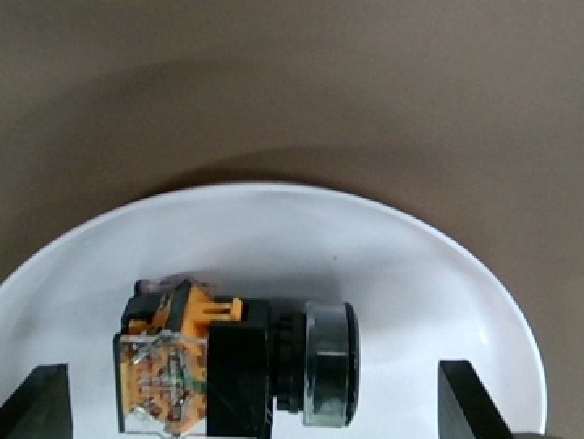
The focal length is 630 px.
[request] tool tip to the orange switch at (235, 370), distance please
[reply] about 0.7 cm
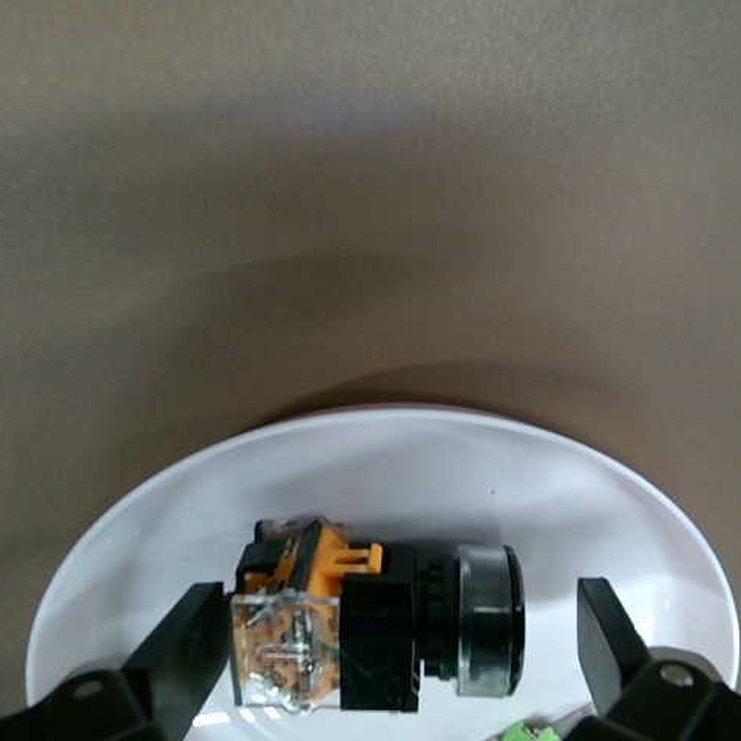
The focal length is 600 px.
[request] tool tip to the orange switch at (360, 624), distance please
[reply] about 3.3 cm
